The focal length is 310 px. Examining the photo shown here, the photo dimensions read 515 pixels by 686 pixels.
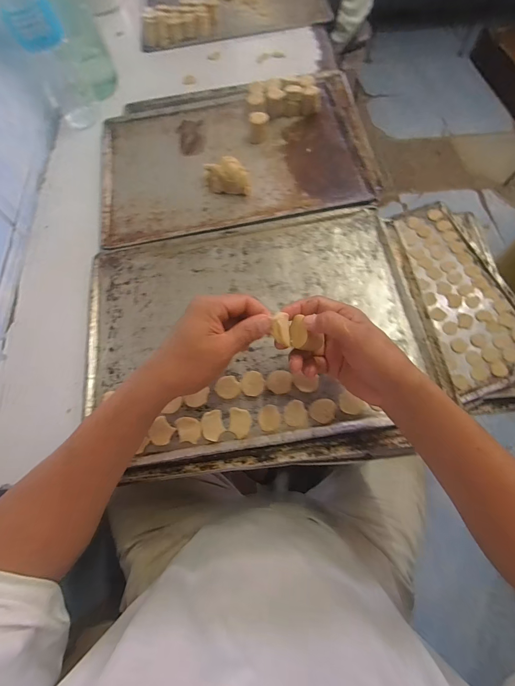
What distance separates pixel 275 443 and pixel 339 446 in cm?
7.7

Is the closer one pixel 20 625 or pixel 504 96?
pixel 20 625

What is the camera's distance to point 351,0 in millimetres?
1052

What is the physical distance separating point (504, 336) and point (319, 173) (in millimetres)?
517

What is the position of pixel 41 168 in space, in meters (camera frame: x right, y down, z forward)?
(-0.420, -0.339, 0.607)

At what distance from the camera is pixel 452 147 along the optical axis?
5.412 feet

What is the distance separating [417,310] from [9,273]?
621 millimetres

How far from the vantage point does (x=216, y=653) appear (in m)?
0.240

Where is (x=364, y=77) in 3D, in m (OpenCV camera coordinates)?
(0.677, -1.678, 1.973)

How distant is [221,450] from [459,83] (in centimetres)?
244.9

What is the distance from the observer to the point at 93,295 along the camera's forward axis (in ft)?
1.548

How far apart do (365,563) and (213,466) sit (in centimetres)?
28.3

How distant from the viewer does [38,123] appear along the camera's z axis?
608mm

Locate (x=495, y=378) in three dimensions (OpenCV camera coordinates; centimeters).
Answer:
(47.4, 7.1, 62.2)

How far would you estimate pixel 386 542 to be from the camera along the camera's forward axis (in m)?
0.503

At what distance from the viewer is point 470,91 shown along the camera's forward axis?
67.13 inches

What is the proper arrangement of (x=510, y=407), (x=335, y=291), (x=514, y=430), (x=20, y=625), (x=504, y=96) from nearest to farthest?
1. (x=20, y=625)
2. (x=335, y=291)
3. (x=510, y=407)
4. (x=514, y=430)
5. (x=504, y=96)

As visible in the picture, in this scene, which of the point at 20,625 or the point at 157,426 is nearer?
the point at 20,625

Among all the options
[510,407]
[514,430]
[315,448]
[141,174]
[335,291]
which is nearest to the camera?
[315,448]

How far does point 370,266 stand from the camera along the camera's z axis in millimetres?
457

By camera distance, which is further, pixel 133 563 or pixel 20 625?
pixel 133 563

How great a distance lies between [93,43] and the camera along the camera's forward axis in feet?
2.058

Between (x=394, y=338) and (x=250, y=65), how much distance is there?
0.708 metres
